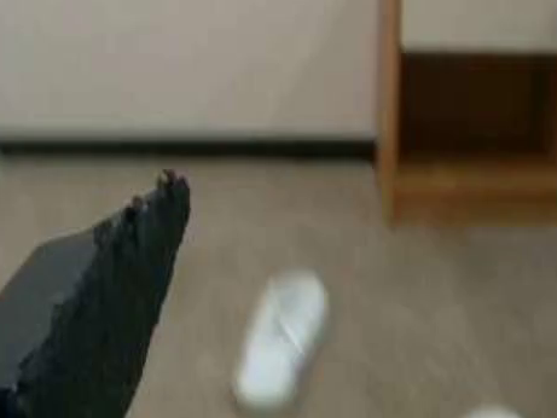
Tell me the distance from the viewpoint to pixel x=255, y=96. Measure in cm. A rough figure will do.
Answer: Roughly 147 cm.
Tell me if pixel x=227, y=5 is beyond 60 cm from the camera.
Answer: Yep.
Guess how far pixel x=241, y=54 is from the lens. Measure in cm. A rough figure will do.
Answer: Roughly 144 cm.
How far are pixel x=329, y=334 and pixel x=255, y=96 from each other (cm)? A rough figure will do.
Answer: Roughly 67 cm.
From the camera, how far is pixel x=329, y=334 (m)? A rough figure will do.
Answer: Roughly 0.92 m.
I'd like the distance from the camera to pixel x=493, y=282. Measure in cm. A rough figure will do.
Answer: Roughly 100 cm.
